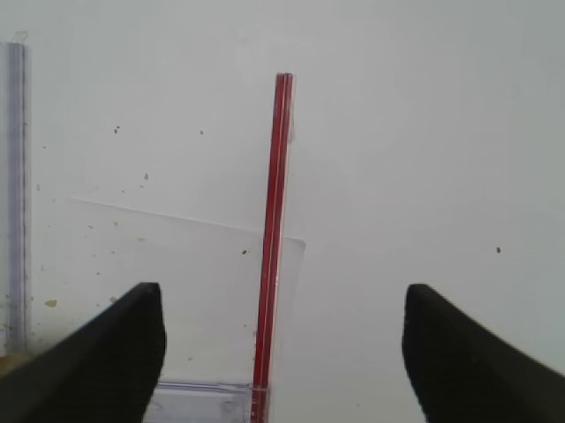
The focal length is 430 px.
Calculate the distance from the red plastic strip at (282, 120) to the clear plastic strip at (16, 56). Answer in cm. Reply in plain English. Just about 16.6 cm.
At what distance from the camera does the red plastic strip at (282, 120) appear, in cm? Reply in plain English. Its depth is about 27.6 cm.
